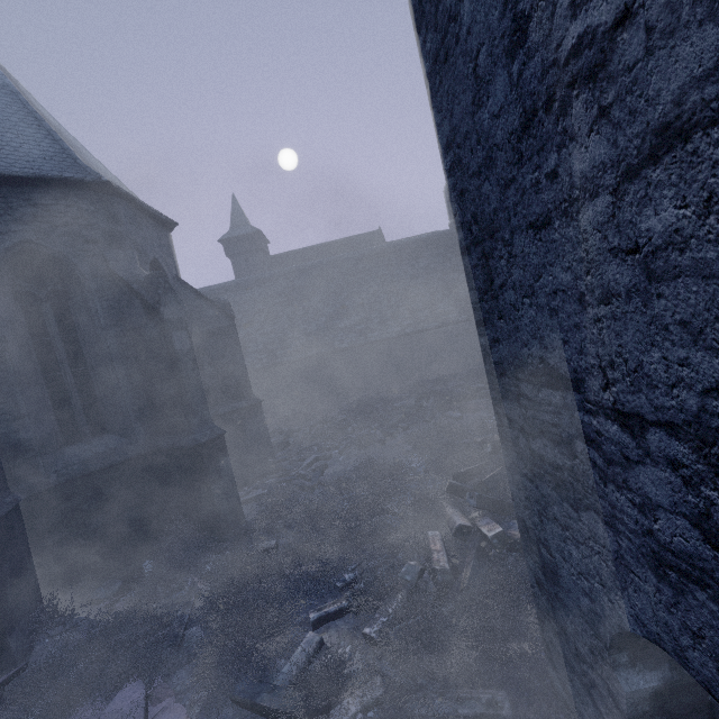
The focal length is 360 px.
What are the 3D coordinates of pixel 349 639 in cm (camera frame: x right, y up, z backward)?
(-12, -342, -438)

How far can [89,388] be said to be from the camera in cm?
694

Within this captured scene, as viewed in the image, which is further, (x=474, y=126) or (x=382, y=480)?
(x=382, y=480)

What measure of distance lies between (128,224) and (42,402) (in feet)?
12.6

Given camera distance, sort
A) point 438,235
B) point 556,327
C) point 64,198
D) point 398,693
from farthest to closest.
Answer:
1. point 438,235
2. point 64,198
3. point 398,693
4. point 556,327

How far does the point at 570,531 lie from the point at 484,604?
2.42 metres

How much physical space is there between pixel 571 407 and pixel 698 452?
70 centimetres

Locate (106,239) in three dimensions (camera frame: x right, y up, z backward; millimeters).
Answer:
(-4886, 2308, -6934)

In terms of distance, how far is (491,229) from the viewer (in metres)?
2.36

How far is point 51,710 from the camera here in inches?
161

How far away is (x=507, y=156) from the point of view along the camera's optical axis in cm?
197

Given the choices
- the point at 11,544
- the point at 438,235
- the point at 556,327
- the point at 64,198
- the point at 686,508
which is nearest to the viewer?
the point at 686,508

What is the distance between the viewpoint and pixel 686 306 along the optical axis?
115 cm

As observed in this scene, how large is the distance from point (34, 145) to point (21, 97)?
173 centimetres

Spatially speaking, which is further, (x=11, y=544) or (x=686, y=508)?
(x=11, y=544)

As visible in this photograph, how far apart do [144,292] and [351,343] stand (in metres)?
13.6

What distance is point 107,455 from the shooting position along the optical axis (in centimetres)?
661

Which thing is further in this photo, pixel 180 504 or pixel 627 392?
pixel 180 504

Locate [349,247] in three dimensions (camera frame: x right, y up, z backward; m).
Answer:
(-0.99, 11.59, -37.28)

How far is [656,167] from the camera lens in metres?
1.14

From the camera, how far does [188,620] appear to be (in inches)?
201

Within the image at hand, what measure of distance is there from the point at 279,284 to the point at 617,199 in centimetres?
2475

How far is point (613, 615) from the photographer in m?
1.99
